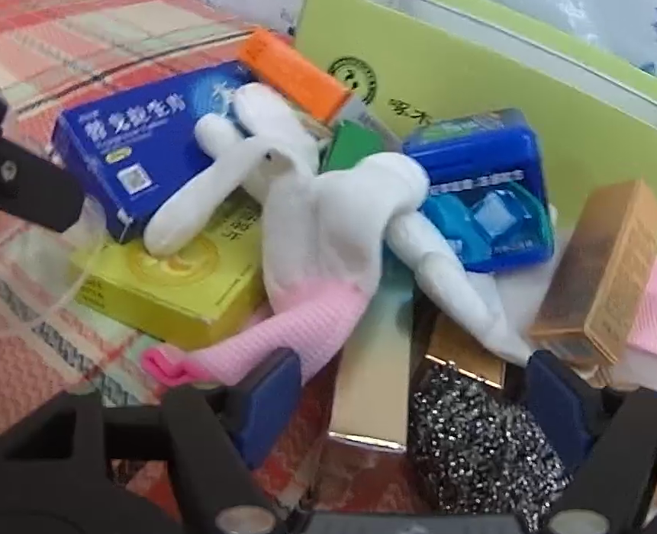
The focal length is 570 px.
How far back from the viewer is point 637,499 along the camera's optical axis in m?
0.059

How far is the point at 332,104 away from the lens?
226mm

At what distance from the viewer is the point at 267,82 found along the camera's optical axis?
0.801ft

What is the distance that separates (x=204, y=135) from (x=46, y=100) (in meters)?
0.163

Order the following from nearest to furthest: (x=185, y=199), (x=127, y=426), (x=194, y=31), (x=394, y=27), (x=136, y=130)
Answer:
(x=127, y=426), (x=185, y=199), (x=136, y=130), (x=394, y=27), (x=194, y=31)

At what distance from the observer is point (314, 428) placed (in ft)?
0.626

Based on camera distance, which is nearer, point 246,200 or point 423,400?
point 423,400

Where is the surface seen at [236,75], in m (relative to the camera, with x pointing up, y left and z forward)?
(0.089, 0.045, 0.256)

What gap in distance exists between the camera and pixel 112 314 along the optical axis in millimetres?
203

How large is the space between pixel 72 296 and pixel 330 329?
108 millimetres

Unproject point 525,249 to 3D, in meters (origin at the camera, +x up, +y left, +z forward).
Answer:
(0.006, -0.075, 0.208)

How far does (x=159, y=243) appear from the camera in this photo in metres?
0.194

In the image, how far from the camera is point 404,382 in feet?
0.541

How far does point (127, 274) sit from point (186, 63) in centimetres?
24.1

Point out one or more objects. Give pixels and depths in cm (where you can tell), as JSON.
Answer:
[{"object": "steel wool scrubber", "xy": [487, 452], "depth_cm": 16.2}, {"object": "shiny gold carton", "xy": [372, 399], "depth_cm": 15.9}, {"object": "open lime-green cardboard box", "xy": [510, 94]}]

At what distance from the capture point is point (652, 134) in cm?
26.8

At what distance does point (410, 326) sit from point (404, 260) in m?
0.022

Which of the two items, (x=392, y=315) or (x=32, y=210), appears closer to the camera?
(x=32, y=210)
